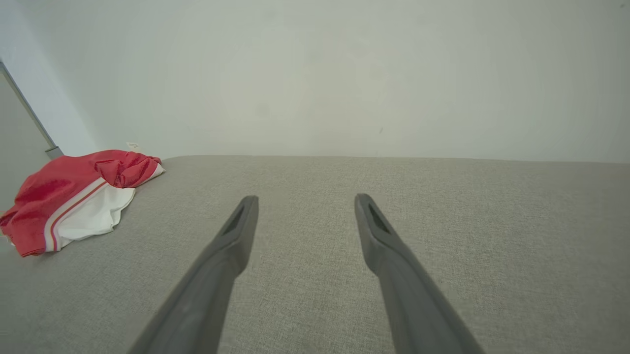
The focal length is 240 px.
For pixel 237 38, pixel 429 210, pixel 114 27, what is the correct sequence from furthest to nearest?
pixel 114 27, pixel 237 38, pixel 429 210

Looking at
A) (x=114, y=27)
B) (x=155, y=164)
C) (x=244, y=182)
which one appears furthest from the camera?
(x=114, y=27)

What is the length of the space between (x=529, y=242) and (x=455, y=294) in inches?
3.81

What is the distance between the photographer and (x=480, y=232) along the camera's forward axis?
0.758 ft

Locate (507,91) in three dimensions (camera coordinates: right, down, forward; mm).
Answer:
(358, -194, 436)

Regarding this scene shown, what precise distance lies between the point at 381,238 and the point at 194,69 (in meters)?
0.73

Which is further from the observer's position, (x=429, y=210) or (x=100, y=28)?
(x=100, y=28)

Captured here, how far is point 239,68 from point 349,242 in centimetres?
54.3

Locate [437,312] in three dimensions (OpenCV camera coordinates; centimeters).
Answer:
(3.1, 3.0, 6.1)

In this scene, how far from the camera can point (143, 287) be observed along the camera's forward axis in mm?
248

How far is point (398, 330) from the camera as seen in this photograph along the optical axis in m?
0.07

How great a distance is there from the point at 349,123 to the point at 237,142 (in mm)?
339

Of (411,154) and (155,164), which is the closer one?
(155,164)

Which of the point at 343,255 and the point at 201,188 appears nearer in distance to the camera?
the point at 343,255

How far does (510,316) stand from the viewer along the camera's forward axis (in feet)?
0.55

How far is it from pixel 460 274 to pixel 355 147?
0.44m

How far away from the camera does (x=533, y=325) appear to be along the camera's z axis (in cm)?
15.8

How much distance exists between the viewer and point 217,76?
0.62 m

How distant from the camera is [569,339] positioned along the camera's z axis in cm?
14.7

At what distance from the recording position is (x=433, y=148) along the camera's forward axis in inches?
20.99

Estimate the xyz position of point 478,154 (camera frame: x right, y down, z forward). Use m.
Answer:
(0.347, -0.089, 0.507)

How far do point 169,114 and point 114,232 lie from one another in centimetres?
52.8

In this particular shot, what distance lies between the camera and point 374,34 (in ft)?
1.51
